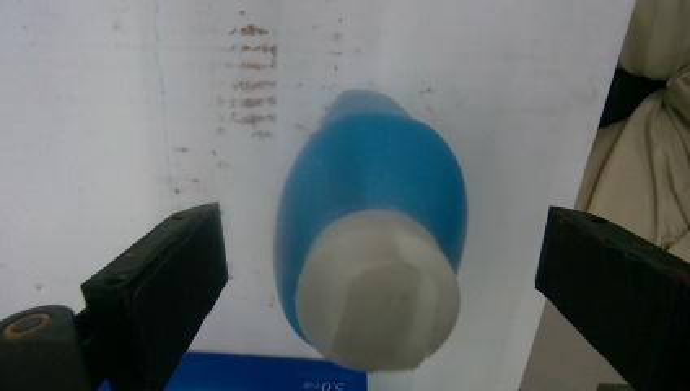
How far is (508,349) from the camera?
0.302m

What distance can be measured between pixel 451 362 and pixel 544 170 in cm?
17.9

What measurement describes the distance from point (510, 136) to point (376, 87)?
101mm

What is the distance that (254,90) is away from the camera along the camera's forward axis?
9.49 inches

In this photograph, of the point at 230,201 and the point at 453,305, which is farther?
the point at 230,201

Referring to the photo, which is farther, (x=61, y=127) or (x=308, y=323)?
(x=61, y=127)

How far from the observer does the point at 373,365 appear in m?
0.065

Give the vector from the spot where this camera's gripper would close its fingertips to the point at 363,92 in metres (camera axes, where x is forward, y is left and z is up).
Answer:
(0.126, -0.003, 0.078)

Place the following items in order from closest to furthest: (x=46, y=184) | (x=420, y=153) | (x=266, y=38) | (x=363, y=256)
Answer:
(x=363, y=256), (x=420, y=153), (x=266, y=38), (x=46, y=184)

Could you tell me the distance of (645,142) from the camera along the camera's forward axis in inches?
15.40

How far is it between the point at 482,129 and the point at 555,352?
1.012 metres

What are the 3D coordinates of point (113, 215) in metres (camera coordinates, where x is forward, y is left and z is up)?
(0.265, 0.176, -0.015)

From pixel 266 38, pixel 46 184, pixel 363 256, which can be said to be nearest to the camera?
pixel 363 256

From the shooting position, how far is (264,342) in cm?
30.0

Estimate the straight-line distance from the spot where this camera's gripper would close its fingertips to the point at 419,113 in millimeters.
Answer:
153

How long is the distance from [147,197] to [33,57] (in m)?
0.114

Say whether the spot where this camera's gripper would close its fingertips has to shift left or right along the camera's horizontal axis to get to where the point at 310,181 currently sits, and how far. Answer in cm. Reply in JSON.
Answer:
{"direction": "left", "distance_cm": 1.8}

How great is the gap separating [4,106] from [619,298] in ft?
1.132

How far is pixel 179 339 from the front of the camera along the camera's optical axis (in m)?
0.075

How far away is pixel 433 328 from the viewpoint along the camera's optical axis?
62mm

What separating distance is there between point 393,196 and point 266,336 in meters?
0.260

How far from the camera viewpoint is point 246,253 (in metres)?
0.277

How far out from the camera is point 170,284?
0.233 ft

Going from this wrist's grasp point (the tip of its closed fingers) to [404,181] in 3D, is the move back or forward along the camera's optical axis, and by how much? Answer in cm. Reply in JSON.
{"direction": "back", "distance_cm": 3.1}

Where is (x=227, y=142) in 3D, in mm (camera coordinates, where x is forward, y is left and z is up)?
(251, 84, 38)

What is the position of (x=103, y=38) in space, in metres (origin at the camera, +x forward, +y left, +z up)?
(0.229, 0.159, 0.103)
